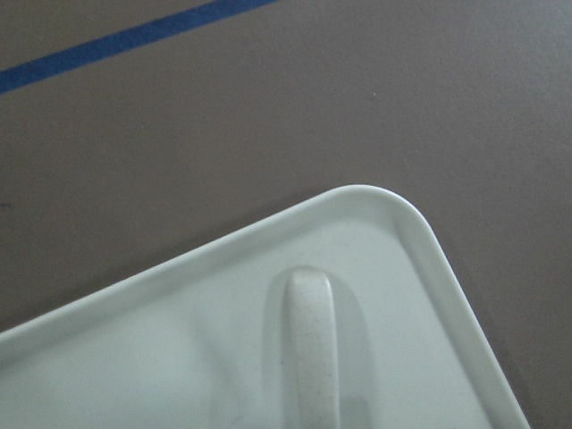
* **the handle at (313, 349) depth (from camera):** 17 cm
* **proximity winner the point at (79, 414) vs the point at (540, 280):** The point at (79, 414)
* **deeper of the point at (501, 30) and the point at (302, 327):** The point at (501, 30)
* **the point at (472, 350) depth (from camera):** 18 cm
* **direct distance the point at (519, 162)–the handle at (313, 349):** 14 cm
* **the point at (317, 95) depth (from camera):** 19 cm
* **camera depth of the point at (519, 162):** 20 cm
